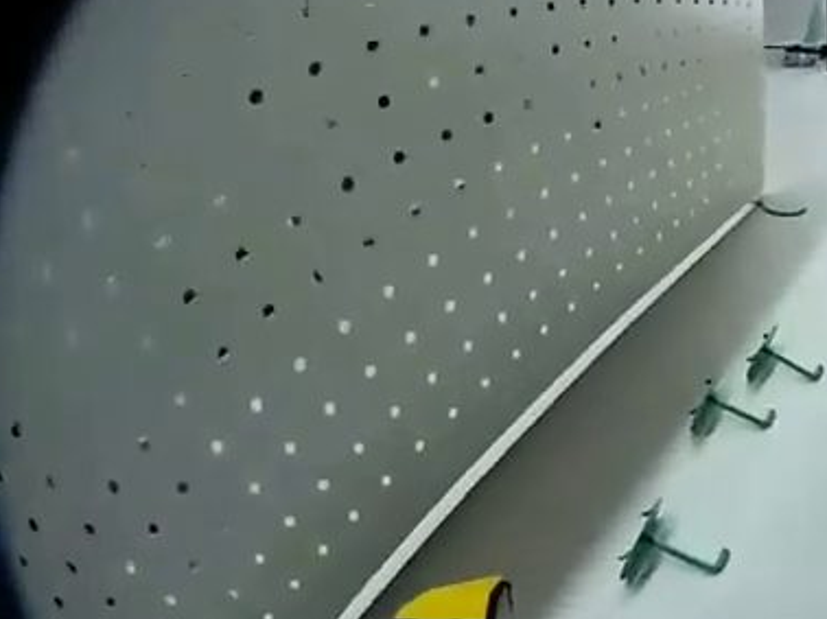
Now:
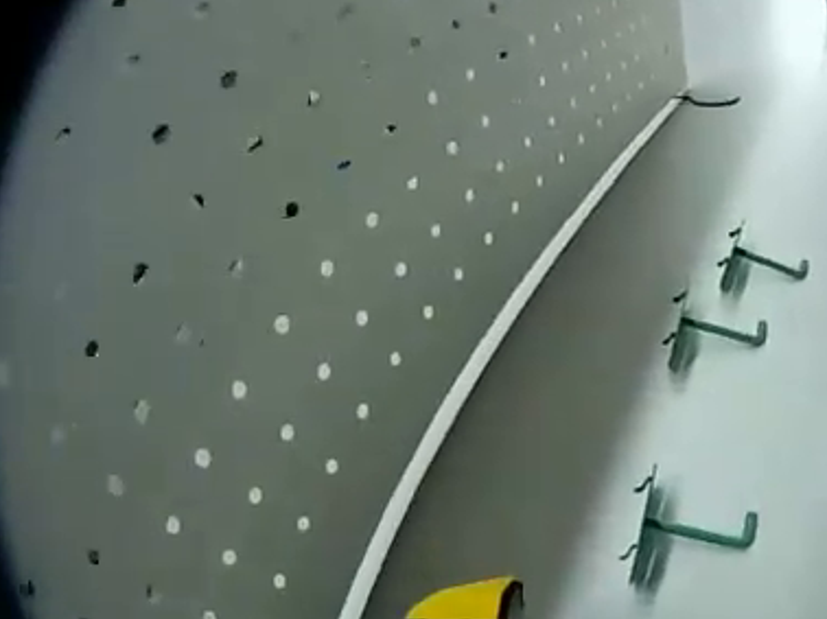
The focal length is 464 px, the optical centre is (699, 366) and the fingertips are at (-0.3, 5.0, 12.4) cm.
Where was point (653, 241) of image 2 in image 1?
[693, 338]
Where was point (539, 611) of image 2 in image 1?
[527, 617]
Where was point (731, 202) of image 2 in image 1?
[772, 308]
